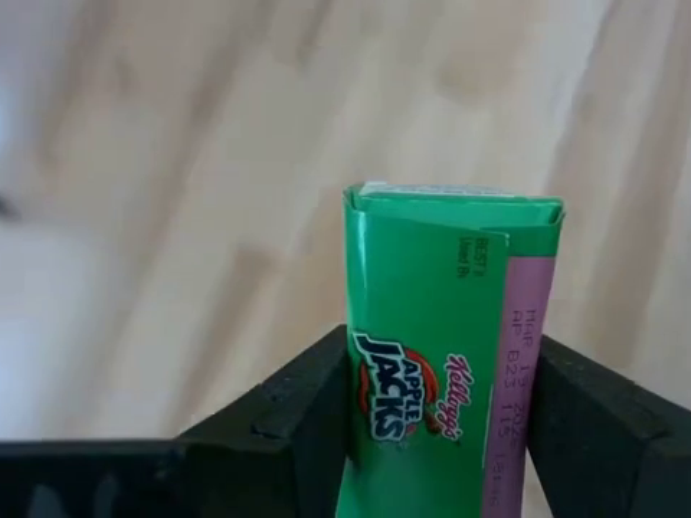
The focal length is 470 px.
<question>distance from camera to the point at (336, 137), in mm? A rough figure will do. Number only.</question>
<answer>310</answer>
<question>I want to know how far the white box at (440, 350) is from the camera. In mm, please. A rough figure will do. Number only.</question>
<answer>no white box in this image</answer>
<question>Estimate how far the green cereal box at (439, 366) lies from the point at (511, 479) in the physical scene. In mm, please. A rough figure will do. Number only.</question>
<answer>28</answer>
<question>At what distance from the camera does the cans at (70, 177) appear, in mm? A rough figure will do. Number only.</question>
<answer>no cans in view</answer>
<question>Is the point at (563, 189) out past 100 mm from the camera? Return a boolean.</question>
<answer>true</answer>
